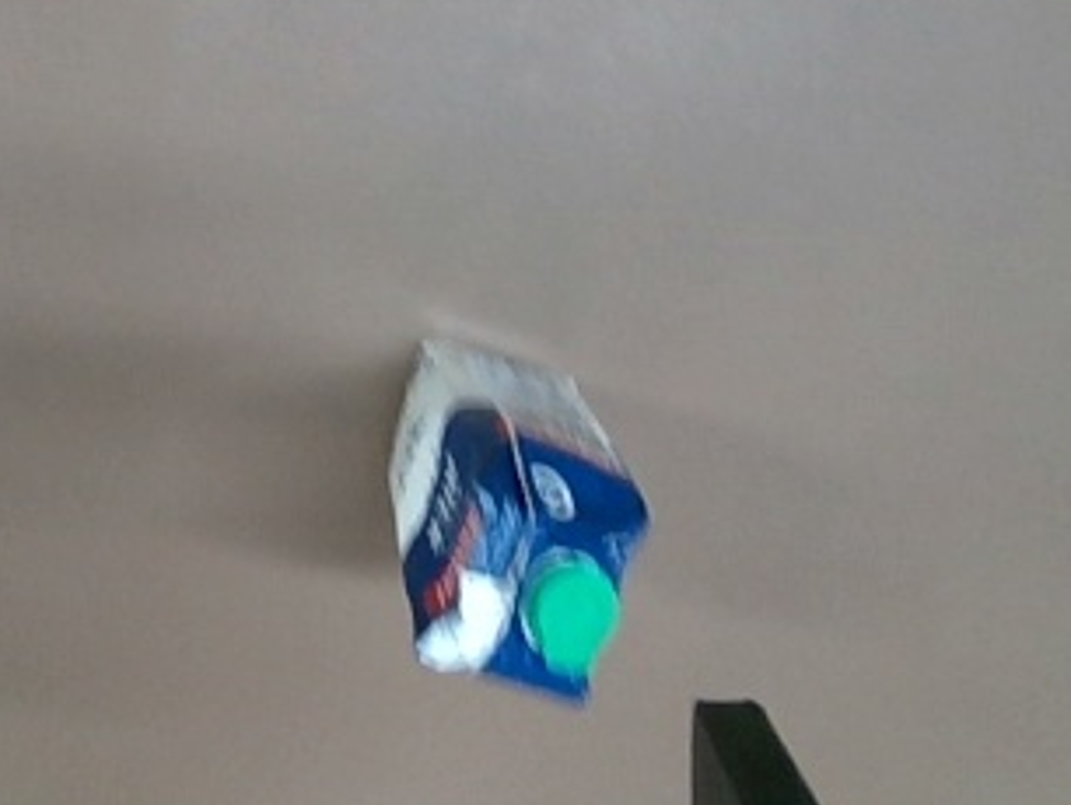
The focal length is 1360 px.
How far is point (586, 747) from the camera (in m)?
0.673
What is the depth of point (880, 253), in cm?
64.6
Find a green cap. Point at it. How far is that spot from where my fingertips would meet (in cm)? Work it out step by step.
Where the fingertips would meet: pixel (293, 726), depth ≈ 16.4 cm
Green cap: pixel (572, 610), depth ≈ 45.4 cm
Ahead = object depth - fingertip depth = 45.4 - 16.4 = 29.0 cm
Right of the fingertips ≈ 7.4 cm
Down from the fingertips ≈ 6.7 cm
Total distance = sqrt(ahead^2 + right^2 + down^2) = sqrt(29.0^2 + 7.4^2 + 6.7^2) = 30.7 cm
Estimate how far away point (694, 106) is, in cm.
63.2
